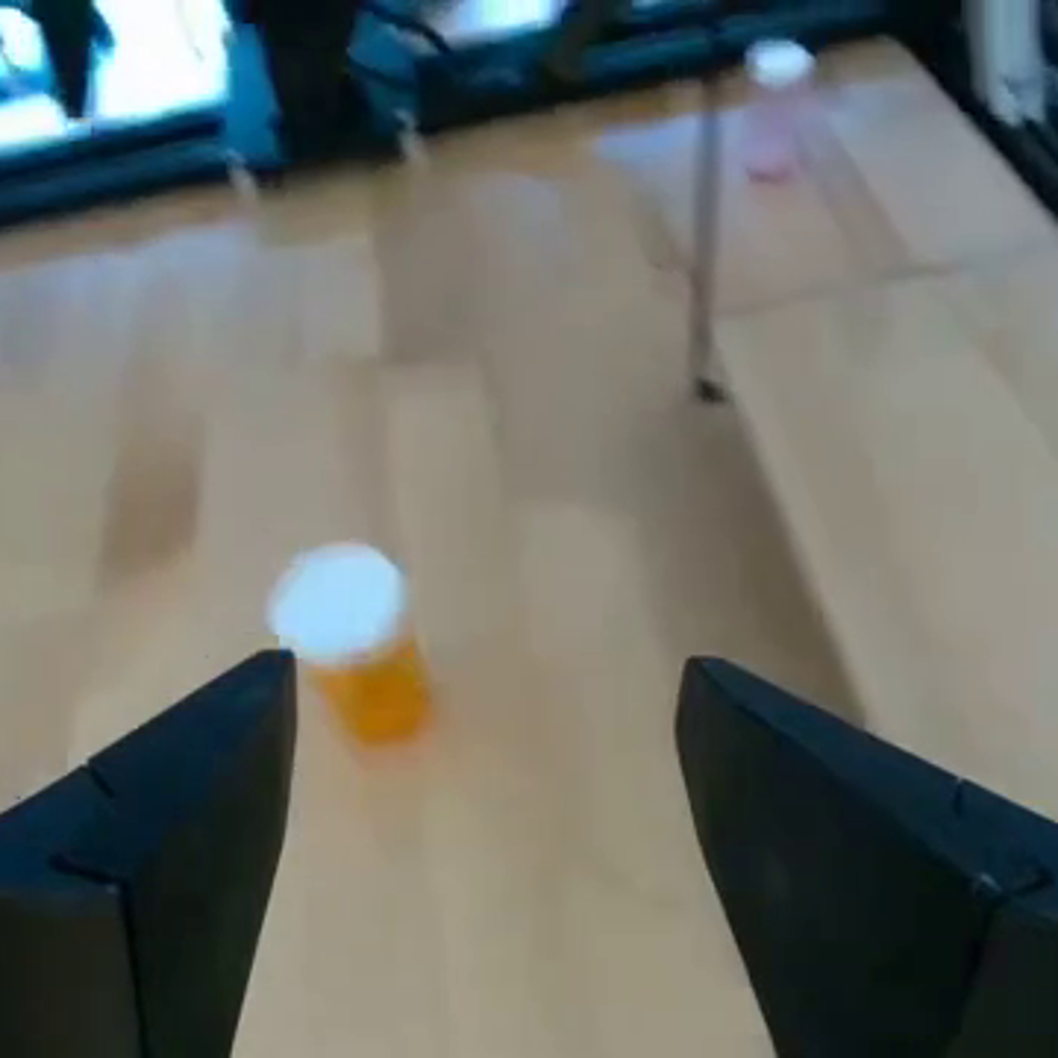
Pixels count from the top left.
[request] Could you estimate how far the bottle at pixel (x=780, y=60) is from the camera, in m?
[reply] about 0.461 m
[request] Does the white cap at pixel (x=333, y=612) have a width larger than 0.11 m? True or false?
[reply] false
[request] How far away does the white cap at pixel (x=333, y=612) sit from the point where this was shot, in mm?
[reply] about 308 mm
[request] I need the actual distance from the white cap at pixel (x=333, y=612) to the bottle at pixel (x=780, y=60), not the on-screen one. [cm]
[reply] about 36.4 cm
